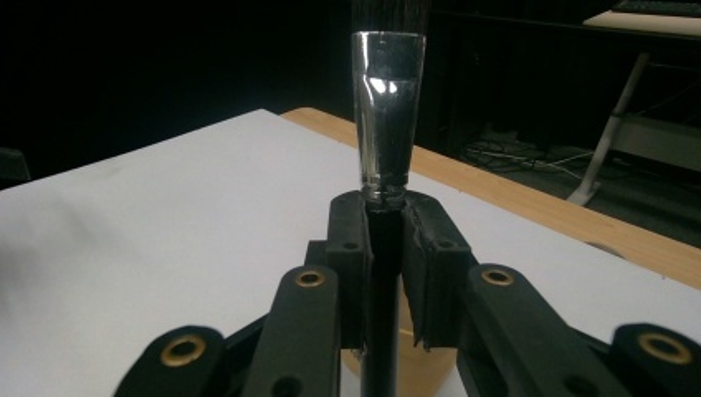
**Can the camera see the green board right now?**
no

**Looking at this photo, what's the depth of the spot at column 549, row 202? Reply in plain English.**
It's roughly 44.0 centimeters from the lens.

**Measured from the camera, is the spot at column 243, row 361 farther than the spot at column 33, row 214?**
no

